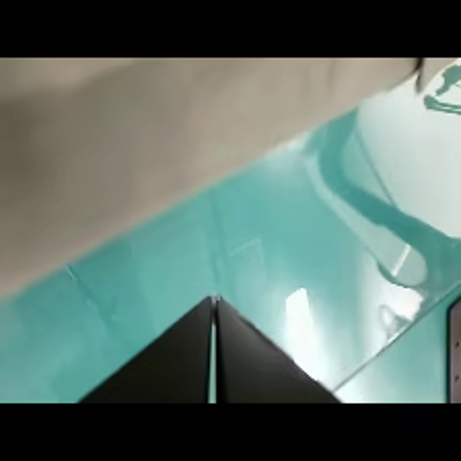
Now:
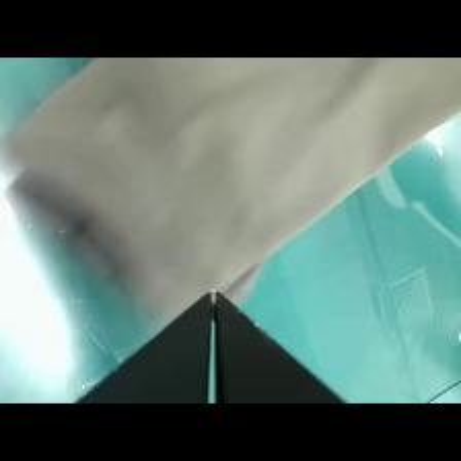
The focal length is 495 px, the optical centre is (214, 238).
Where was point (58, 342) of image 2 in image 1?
out of view
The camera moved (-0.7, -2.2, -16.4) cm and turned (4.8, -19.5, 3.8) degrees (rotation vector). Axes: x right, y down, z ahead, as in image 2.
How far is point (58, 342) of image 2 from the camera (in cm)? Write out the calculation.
Match in image 1: out of view, so can't triangulate
Estimated depth ≈ 38.9 cm
